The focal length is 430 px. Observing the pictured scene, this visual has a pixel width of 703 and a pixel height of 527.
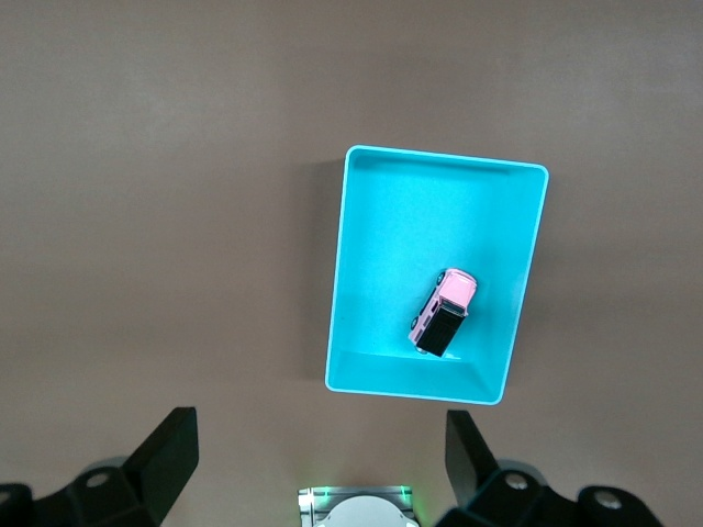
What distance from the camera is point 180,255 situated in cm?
62.6

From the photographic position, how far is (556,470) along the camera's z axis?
2.368ft

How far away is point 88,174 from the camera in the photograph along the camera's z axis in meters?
0.595

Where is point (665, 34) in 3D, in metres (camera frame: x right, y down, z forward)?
(0.405, -0.300, 0.549)

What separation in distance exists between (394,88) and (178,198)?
338 millimetres

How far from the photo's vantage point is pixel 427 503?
0.740 m

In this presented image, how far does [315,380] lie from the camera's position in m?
0.678

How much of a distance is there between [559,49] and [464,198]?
22.6cm

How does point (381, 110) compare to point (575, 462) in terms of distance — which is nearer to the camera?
point (381, 110)

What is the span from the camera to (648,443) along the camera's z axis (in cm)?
70.7

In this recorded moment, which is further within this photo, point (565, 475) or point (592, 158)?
point (565, 475)

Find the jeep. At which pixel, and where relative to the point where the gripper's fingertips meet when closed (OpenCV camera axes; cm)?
(444, 312), offset (13.6, 0.6, 42.6)

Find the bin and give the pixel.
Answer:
[339,275]

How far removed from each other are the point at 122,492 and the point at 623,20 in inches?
27.78

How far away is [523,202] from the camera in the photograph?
53.2 cm

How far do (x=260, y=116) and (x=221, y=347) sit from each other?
35.1cm

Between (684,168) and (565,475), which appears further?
(565,475)

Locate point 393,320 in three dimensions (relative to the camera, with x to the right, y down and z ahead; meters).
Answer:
(0.061, 0.084, 0.650)

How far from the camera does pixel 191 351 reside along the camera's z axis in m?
0.666
